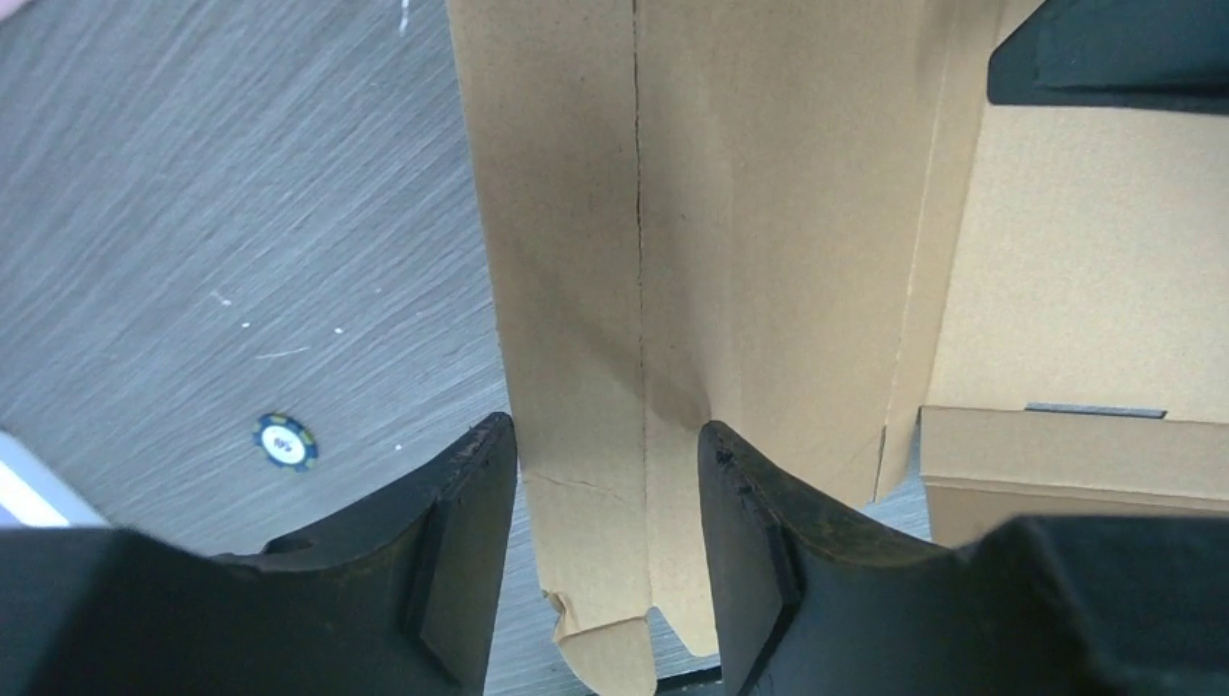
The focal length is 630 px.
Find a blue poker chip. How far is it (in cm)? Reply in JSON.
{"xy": [283, 438], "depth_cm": 36.2}
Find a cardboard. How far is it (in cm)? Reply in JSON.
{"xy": [723, 141], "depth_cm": 13.8}
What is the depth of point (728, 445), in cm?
11.6
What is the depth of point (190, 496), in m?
0.411
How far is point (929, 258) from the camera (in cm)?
22.6
